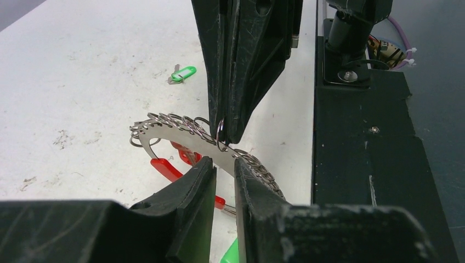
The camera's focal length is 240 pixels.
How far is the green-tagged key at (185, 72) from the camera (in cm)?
42.5
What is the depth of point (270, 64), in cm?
16.6
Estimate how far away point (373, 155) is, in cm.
29.7
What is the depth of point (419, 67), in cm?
39.1
